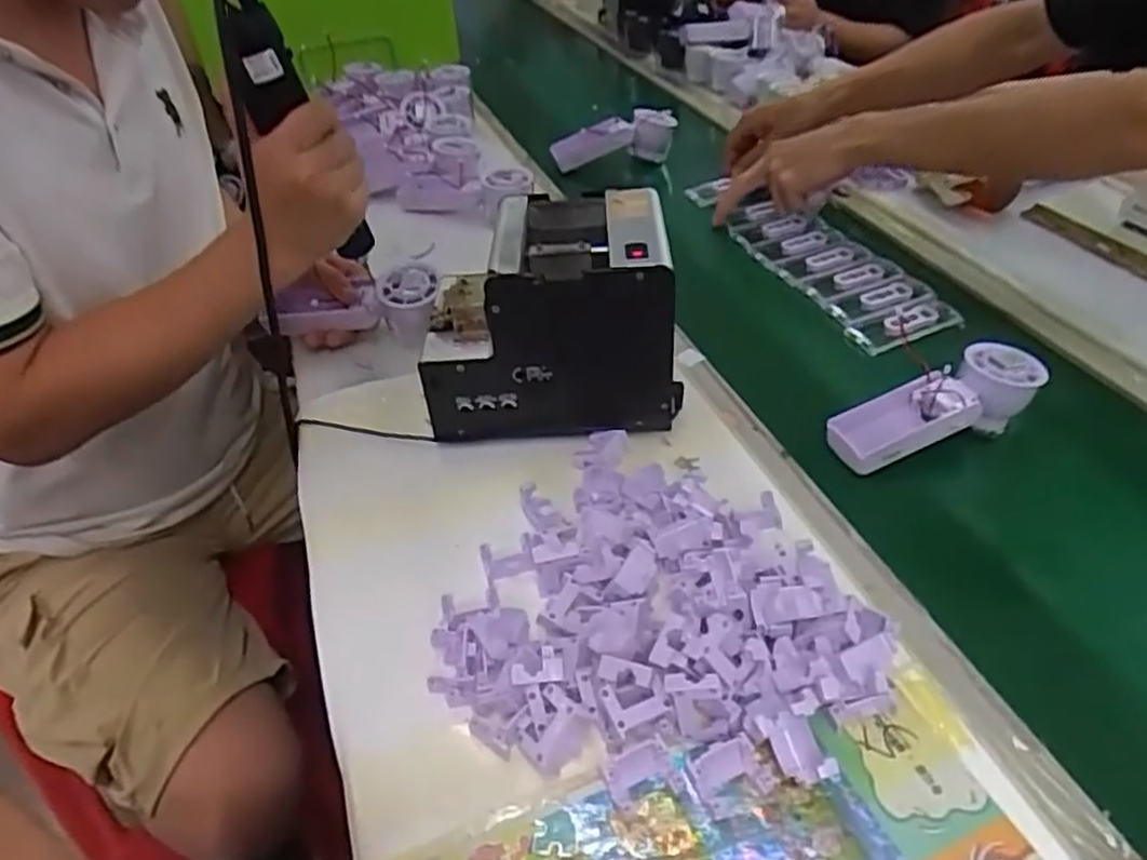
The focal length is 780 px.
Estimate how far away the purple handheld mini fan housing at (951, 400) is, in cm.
59.8
